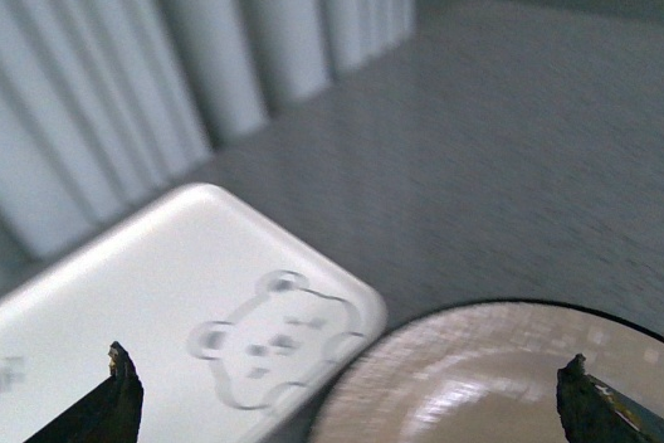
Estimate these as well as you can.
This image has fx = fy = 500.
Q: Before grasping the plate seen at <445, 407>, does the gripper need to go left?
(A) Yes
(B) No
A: B
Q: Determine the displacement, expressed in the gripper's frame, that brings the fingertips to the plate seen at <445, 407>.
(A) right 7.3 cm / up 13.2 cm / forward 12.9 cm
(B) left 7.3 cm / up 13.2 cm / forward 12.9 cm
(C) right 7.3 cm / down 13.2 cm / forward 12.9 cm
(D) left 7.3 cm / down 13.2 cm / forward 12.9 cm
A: C
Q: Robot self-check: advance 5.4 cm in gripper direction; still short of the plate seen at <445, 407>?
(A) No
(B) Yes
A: B
